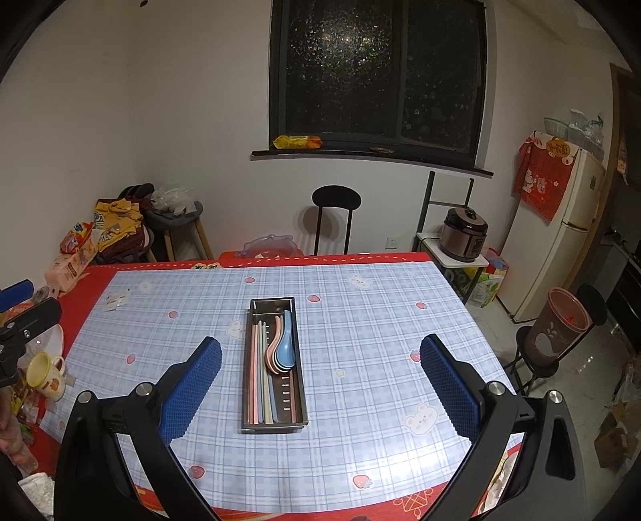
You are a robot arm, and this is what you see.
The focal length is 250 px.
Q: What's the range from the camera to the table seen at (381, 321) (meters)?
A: 0.539
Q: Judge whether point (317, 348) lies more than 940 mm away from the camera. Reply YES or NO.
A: NO
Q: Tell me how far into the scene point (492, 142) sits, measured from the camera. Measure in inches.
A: 48.0
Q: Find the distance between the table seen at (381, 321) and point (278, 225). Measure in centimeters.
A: 105.4
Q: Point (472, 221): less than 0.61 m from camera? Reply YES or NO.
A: NO
